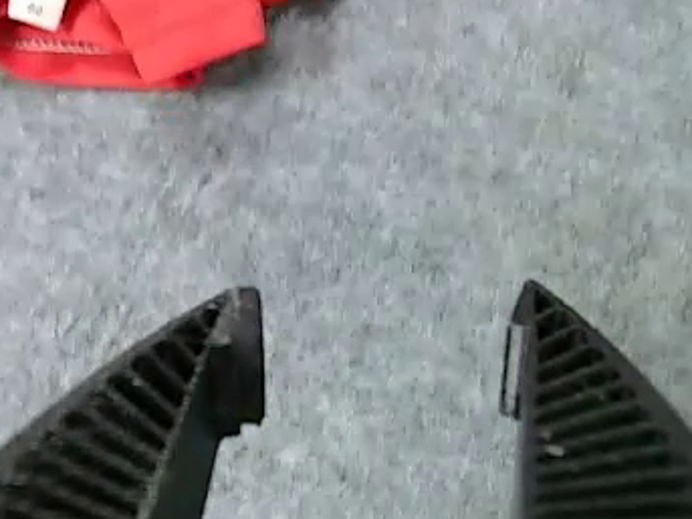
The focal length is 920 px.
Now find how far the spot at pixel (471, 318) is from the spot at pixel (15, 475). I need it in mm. About 177 millimetres.
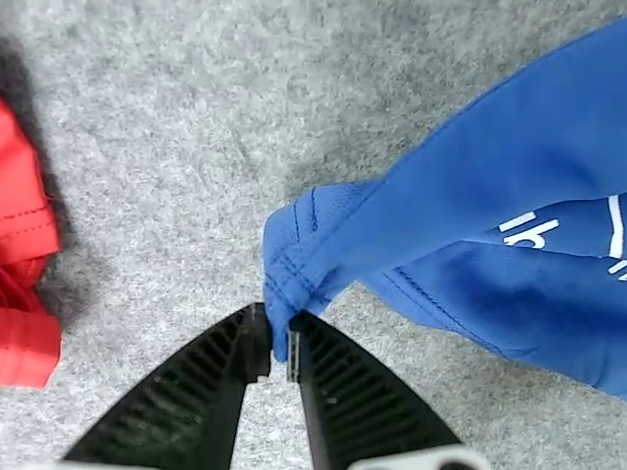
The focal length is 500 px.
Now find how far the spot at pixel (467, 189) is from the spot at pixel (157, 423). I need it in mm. About 105 millimetres.
